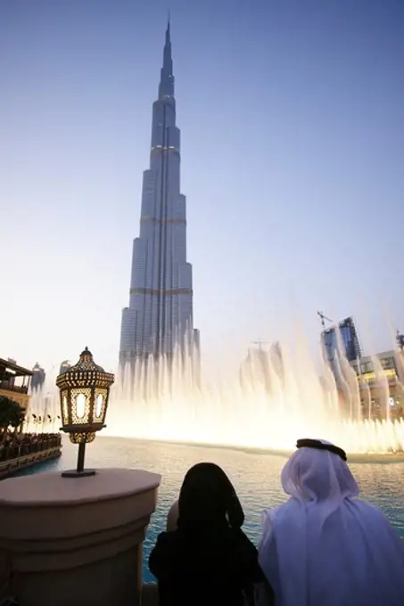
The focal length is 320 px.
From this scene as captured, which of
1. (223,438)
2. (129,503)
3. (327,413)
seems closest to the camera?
(129,503)

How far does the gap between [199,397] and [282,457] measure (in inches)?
712

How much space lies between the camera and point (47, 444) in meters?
21.9

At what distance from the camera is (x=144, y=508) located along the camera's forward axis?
2.13 m

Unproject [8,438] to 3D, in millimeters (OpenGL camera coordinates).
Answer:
(-14294, -9979, -23609)

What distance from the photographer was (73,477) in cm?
241

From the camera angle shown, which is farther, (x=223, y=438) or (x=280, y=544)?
(x=223, y=438)

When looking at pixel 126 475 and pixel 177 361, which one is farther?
pixel 177 361

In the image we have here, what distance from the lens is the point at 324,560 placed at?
1.74 metres

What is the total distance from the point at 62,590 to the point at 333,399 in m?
25.2

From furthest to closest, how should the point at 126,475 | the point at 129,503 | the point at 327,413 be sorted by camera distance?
1. the point at 327,413
2. the point at 126,475
3. the point at 129,503

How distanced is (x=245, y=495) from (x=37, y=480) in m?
8.68

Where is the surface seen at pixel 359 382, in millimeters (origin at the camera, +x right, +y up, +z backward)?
(29444, -14888, -59625)

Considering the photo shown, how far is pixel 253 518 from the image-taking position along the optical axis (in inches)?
297

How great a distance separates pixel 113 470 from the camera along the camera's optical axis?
8.89ft

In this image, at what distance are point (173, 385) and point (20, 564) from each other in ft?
123

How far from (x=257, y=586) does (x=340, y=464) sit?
0.83m

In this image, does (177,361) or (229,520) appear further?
(177,361)

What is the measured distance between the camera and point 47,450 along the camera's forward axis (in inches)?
854

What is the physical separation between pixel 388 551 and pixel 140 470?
1.83 m

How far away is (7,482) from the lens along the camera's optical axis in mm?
2178

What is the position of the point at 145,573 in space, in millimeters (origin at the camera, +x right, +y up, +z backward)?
(-980, -4720, -5574)

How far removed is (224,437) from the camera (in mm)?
27438
